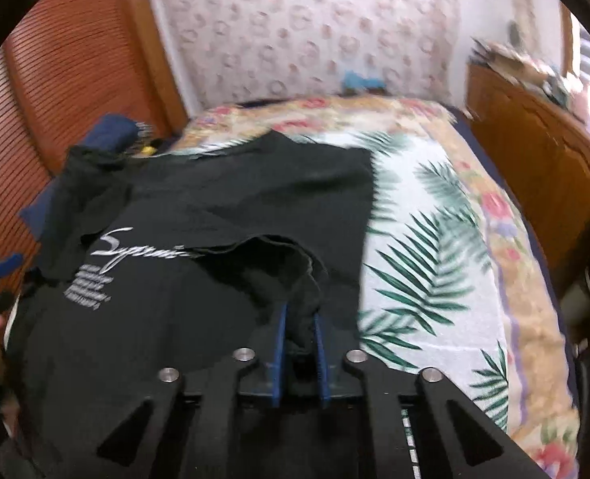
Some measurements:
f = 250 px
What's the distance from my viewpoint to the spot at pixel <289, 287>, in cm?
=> That's 14 centimetres.
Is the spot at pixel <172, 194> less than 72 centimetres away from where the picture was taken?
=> yes
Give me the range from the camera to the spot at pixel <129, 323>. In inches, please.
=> Its depth is about 7 inches.
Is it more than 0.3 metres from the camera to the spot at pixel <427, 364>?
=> no
